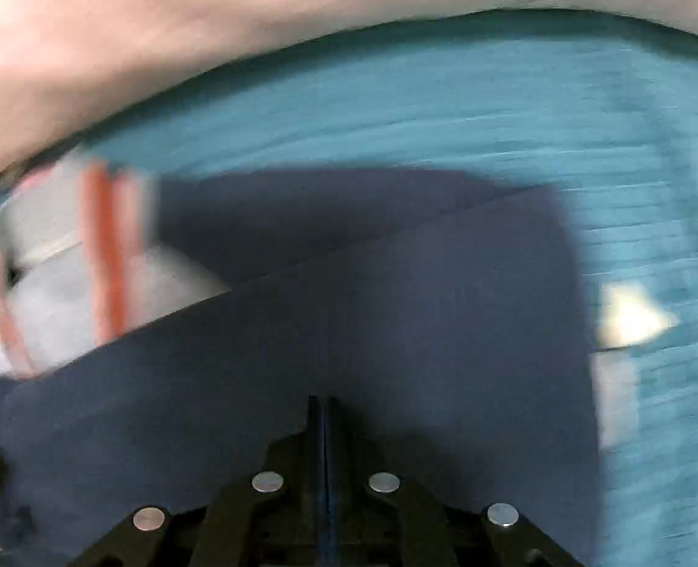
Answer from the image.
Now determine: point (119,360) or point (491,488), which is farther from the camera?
point (119,360)

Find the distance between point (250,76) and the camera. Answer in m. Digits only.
0.172

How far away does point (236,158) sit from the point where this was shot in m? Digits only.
0.163

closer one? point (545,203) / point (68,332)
point (545,203)

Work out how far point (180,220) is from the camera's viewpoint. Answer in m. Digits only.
0.156

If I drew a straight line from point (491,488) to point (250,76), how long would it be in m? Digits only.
0.217

